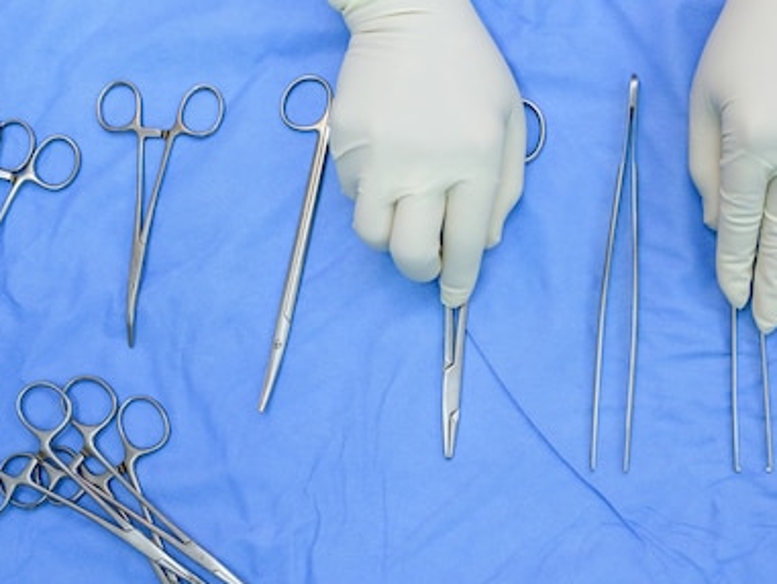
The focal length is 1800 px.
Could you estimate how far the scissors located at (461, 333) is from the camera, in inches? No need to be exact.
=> Around 38 inches
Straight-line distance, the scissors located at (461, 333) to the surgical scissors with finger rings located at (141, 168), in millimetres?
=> Around 207 millimetres
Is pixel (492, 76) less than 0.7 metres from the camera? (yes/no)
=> No
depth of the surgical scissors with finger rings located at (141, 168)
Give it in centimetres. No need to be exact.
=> Around 101 centimetres
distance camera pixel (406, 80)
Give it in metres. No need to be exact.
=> Around 0.95 metres
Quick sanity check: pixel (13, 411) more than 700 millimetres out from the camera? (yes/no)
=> Yes
